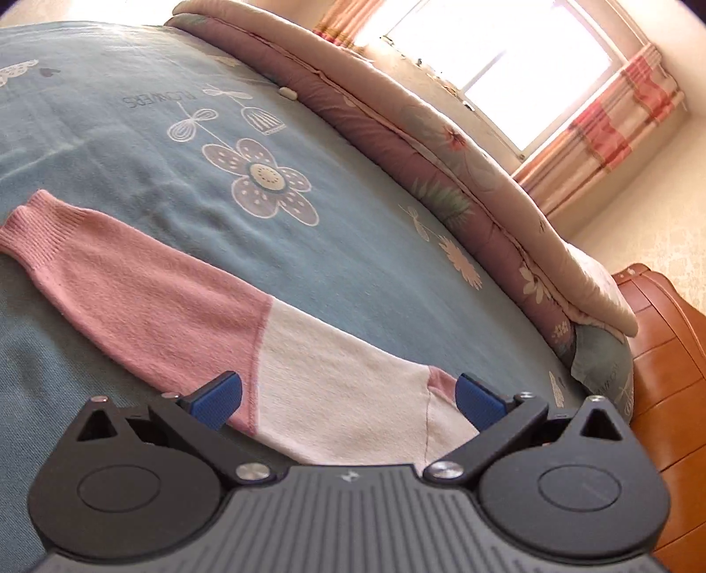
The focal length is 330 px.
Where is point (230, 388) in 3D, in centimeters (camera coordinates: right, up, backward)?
(-5.2, -4.0, -13.4)

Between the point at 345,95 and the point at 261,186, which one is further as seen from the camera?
the point at 345,95

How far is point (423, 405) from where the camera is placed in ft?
1.006

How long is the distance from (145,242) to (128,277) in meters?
0.038

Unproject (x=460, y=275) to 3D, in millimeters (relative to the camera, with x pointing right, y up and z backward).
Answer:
(225, 46, -643)

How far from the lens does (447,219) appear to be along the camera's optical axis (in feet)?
2.618

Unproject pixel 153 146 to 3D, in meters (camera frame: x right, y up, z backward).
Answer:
(-0.213, 0.164, -0.284)

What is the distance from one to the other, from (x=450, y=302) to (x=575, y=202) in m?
2.206

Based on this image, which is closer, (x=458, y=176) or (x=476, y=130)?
(x=458, y=176)

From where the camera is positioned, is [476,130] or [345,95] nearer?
[345,95]

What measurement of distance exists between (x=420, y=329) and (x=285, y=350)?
0.211 metres

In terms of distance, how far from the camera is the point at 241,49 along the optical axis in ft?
2.266

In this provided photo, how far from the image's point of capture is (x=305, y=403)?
225 millimetres

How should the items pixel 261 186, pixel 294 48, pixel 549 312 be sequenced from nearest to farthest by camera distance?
pixel 261 186, pixel 294 48, pixel 549 312

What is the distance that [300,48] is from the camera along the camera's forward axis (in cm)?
69.9

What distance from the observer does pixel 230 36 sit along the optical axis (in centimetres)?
67.9

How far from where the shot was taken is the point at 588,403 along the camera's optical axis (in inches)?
2.99

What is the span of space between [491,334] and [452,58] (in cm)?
226.9

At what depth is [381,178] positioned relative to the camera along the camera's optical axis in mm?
718

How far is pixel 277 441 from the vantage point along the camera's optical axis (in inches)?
7.47

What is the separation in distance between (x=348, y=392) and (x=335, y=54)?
847 millimetres

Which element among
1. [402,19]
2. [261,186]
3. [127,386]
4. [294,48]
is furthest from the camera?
[402,19]

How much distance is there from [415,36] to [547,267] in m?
2.094
